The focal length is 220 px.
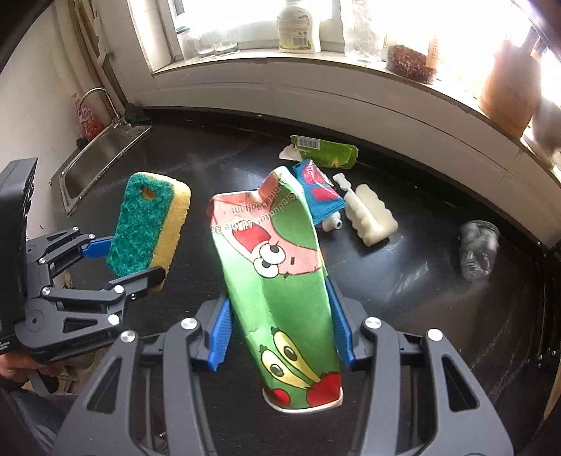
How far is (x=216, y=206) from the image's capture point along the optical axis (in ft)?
0.410

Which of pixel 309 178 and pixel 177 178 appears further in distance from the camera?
pixel 177 178

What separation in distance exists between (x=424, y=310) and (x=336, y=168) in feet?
0.865

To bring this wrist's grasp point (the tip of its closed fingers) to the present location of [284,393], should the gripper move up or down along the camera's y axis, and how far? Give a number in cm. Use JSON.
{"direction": "down", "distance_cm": 4.9}

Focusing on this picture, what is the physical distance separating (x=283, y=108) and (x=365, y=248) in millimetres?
299

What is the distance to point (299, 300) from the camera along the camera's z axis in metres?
0.104

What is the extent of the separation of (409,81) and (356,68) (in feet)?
0.262

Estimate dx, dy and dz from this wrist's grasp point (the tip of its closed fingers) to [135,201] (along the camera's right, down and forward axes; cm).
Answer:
(-12.9, -6.2, 2.4)

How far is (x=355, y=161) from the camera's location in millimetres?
356

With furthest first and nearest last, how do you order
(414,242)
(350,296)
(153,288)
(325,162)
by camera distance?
1. (325,162)
2. (414,242)
3. (350,296)
4. (153,288)

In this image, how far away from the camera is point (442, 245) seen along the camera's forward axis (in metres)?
0.257

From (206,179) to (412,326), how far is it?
396 millimetres

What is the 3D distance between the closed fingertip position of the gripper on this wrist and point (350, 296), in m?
0.142

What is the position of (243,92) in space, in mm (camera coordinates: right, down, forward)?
(-81, -289, 378)

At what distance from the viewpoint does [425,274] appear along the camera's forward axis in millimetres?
239

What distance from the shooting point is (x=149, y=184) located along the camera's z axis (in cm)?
15.0

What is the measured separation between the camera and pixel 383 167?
0.333 m

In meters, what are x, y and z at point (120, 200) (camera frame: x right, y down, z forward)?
(-0.358, -0.067, 0.373)

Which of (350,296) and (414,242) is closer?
(350,296)

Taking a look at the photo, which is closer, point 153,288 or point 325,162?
point 153,288

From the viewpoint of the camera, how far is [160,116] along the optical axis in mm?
573

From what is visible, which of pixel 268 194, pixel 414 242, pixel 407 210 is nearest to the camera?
pixel 268 194

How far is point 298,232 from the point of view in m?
0.115

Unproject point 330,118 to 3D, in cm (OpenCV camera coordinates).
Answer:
(8.5, -19.6, 33.3)

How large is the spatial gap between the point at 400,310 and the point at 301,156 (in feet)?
0.933

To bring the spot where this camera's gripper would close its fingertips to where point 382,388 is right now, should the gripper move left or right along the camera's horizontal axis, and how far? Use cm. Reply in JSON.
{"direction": "right", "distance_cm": 2.8}

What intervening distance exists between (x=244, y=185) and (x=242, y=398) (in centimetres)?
31.2
